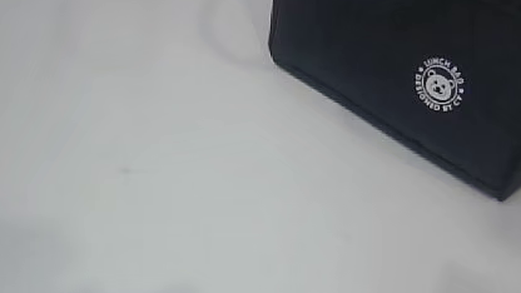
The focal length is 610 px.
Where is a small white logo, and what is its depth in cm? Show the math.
Location: (438, 80)
Edges: (439, 58), (439, 110)
Apparent size = 110 - 58 = 52 px
Physical size ~ 3.2 cm
Distance = focal length * physical size / apparent size = 610 * 3.2 / 52 = 37.5 cm
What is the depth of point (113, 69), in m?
0.43
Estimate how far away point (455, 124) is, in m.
0.37
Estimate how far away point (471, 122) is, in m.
0.36
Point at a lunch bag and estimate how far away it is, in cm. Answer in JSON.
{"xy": [477, 50], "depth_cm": 33.0}
